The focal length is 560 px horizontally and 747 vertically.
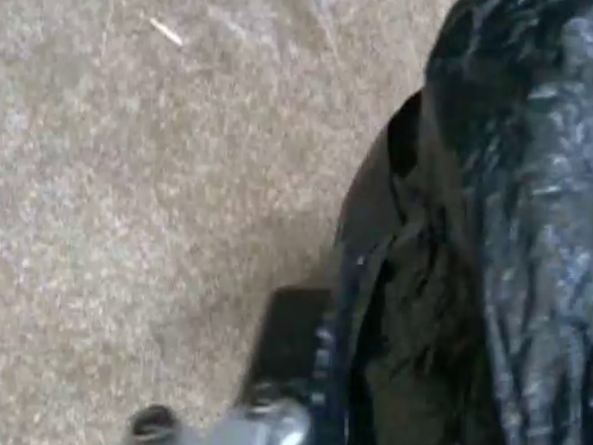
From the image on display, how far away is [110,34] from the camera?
1.101 feet

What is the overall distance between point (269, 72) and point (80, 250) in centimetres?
15.2

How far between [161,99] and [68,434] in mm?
147

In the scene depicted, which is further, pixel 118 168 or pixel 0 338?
pixel 118 168

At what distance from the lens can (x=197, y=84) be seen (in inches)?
13.95

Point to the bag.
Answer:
(523,258)

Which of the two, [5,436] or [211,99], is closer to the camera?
[5,436]

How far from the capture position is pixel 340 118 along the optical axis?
40.5 centimetres

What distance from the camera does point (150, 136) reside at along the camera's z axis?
332 millimetres

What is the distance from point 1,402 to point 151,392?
0.07m

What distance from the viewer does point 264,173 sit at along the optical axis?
0.36 meters

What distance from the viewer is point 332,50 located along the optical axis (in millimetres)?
417

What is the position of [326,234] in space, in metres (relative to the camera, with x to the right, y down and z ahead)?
(0.021, 0.006, 0.378)

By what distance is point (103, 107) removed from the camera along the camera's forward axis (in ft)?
1.06

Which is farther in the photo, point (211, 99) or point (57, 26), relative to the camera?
point (211, 99)

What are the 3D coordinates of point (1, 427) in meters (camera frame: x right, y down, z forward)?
(-0.130, 0.069, 0.264)

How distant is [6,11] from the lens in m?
0.31

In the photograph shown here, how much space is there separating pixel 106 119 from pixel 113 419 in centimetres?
12.0
